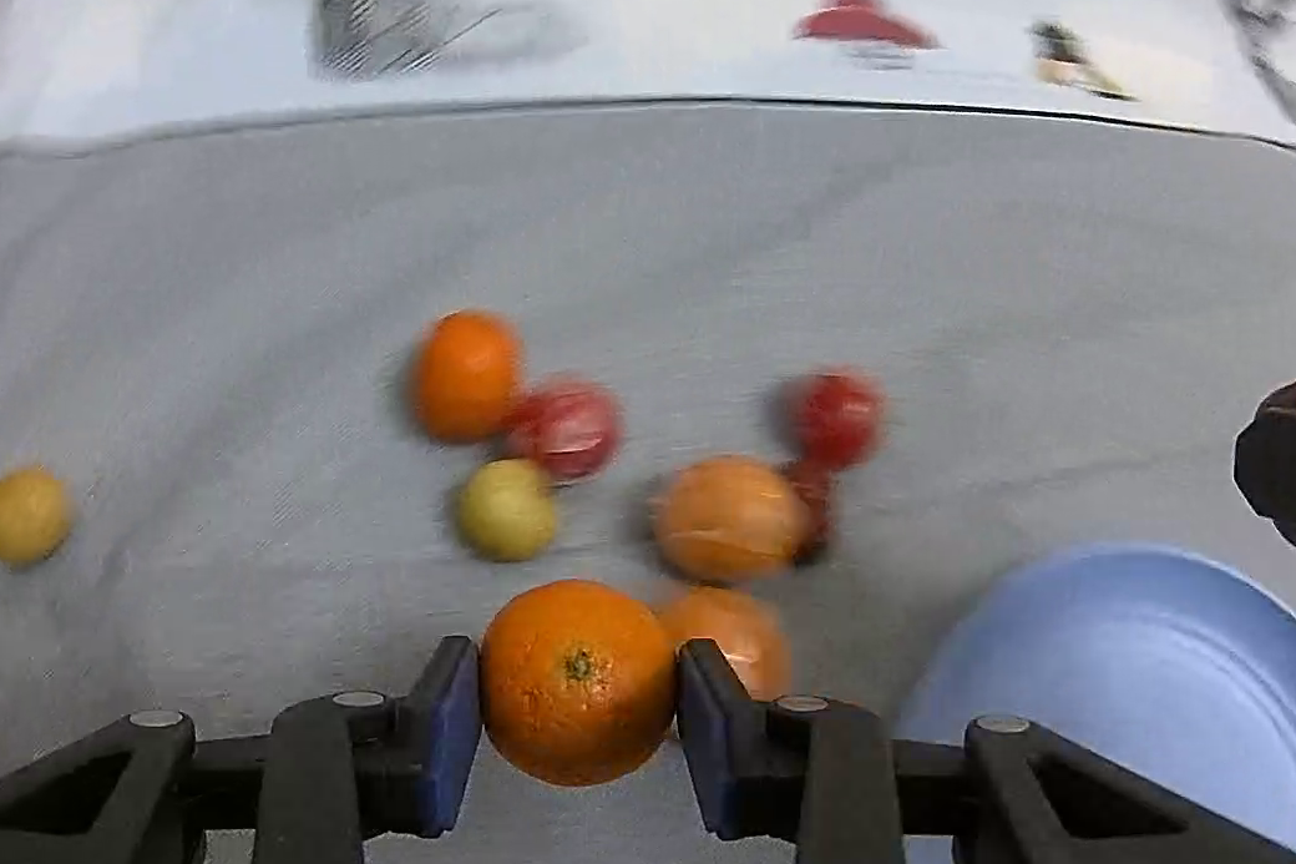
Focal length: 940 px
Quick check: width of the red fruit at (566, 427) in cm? 3.1 cm
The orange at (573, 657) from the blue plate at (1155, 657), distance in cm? 21.9 cm
